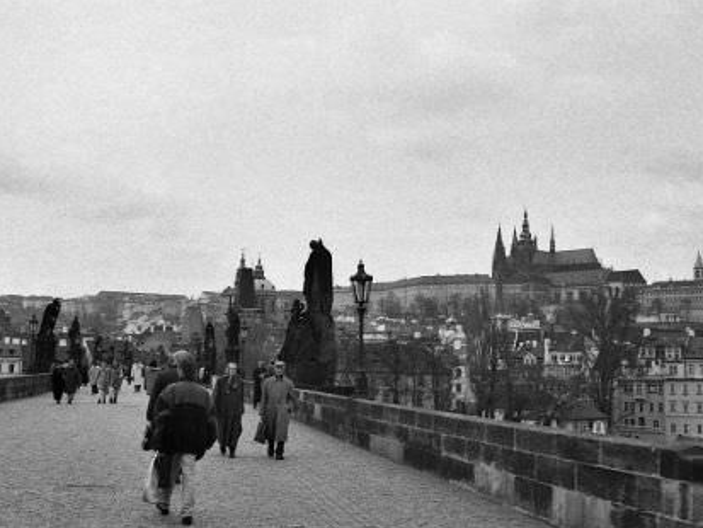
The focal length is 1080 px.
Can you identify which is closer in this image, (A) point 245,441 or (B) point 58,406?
(A) point 245,441

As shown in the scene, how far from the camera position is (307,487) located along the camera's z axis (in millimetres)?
12360

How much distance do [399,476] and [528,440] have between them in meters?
3.81

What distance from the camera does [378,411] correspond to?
57.5 feet

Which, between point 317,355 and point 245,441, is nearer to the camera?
point 245,441

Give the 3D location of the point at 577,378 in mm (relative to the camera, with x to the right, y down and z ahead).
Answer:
(14848, 7521, 71339)

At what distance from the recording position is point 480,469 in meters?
11.8

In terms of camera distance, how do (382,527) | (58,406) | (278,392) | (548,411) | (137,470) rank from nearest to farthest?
(382,527) < (137,470) < (278,392) < (58,406) < (548,411)

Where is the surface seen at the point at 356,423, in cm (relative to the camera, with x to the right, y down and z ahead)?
(9, 280, 1923)

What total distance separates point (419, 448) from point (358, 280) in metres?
9.79

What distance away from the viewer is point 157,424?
9.94 meters

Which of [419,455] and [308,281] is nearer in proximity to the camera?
[419,455]

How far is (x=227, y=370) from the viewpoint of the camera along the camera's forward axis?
1601cm

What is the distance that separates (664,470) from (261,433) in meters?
10.4

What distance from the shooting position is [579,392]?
2790 inches

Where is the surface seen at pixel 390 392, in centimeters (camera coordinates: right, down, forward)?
(289, 946, 8024)

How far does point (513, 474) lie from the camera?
10768 mm

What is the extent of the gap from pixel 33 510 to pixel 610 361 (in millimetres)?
51849

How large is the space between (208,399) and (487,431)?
10.5ft

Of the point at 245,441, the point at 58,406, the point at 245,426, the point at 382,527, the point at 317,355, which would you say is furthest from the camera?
the point at 58,406

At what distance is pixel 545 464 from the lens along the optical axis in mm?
9827

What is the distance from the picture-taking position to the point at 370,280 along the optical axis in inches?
944

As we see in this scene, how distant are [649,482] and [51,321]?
150ft
